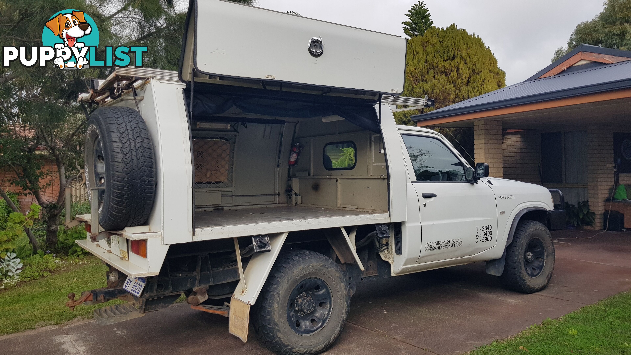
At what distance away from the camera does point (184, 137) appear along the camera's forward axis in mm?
3777

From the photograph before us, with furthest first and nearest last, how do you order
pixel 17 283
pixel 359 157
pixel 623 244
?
pixel 623 244 > pixel 17 283 > pixel 359 157

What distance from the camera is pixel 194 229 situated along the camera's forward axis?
12.2 ft

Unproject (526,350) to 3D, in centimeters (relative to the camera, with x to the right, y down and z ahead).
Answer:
(178, 146, 418)

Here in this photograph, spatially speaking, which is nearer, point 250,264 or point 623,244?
point 250,264

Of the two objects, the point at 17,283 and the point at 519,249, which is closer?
the point at 519,249

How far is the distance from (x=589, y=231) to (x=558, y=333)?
7947 mm

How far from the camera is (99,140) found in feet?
13.1

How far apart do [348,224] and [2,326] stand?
154 inches

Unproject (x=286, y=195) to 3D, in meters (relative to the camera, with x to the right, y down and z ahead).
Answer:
(-0.39, 0.24, 6.71)

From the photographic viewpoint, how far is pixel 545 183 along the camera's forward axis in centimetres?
1340

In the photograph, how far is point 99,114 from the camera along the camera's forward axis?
382 centimetres

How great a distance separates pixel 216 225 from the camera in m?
4.01

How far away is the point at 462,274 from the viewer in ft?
24.1

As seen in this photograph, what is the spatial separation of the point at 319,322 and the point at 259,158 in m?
2.63

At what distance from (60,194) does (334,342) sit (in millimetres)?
6257

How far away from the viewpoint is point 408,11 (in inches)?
703

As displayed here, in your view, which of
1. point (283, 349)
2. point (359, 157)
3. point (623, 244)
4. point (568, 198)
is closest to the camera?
point (283, 349)

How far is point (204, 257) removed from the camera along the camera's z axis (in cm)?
420

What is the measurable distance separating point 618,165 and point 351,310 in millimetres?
9786

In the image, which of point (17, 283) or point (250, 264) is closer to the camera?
point (250, 264)

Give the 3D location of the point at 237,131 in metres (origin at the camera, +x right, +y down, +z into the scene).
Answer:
(-0.95, -0.56, 6.05)

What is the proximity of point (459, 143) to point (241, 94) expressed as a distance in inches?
352
